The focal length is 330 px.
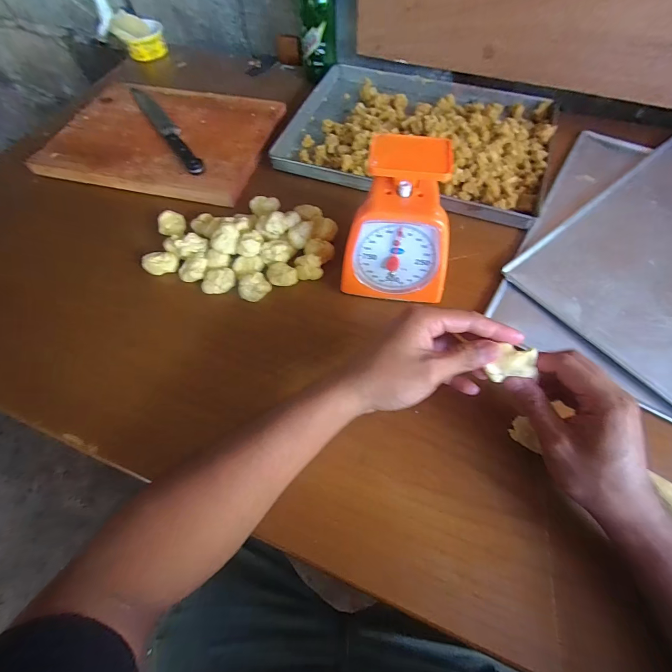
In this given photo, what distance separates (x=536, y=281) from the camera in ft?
1.39

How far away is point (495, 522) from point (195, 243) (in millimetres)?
463

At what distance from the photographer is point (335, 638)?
415 millimetres

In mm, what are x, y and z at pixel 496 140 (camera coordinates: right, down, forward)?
(247, -300, 513)

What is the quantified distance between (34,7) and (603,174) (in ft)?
5.19

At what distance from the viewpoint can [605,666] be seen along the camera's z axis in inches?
10.30

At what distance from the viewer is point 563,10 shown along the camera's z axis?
497mm

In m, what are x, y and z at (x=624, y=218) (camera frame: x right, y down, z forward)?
(0.407, -0.165, 0.471)

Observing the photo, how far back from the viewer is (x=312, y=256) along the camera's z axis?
424 millimetres

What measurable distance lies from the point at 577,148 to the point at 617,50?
0.452 ft

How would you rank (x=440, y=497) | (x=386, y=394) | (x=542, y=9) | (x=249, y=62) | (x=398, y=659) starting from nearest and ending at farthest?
(x=386, y=394) → (x=440, y=497) → (x=398, y=659) → (x=542, y=9) → (x=249, y=62)

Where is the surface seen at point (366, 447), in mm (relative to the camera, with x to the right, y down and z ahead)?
(32, 116, 347)

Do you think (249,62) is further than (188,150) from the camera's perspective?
Yes

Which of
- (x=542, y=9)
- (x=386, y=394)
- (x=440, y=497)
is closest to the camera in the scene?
(x=386, y=394)

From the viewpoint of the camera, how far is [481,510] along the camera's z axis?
0.31 m

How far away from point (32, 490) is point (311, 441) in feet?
4.57

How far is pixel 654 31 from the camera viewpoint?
48.9cm

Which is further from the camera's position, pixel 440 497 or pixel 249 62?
pixel 249 62

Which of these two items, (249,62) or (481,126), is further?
(249,62)

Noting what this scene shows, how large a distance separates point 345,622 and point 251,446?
323mm

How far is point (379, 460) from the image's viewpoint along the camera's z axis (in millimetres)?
343

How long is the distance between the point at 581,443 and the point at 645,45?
64.3cm

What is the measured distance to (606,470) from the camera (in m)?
0.24
